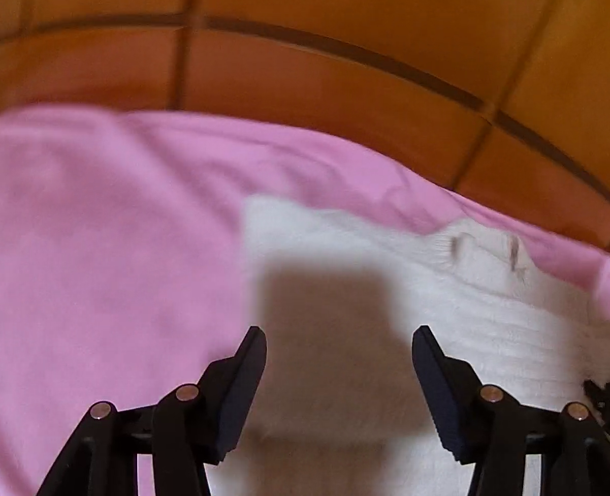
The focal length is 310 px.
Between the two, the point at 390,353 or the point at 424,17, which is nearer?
the point at 390,353

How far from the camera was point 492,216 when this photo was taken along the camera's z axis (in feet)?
1.222

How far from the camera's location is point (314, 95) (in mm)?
337

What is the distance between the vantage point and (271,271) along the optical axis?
0.211m

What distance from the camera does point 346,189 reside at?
0.323 metres

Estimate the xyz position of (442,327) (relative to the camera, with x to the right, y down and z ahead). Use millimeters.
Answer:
(101, 59, 211)

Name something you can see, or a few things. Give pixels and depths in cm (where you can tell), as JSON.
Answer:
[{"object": "sweater", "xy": [490, 317], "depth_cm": 22.3}, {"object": "pink sheet", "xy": [59, 272]}]

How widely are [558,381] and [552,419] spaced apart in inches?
8.54

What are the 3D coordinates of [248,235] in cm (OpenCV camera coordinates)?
(-4.1, -0.9, 22.5)

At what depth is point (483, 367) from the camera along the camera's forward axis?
19.3 centimetres

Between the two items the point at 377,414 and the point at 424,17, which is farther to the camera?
the point at 424,17

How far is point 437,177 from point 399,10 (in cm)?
22.0

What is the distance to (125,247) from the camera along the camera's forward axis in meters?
0.209

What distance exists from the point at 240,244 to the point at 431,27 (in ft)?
0.962

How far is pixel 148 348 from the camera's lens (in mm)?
165

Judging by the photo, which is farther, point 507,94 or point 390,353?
point 507,94

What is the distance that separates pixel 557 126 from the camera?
0.908ft

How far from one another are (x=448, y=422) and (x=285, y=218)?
19.3 centimetres
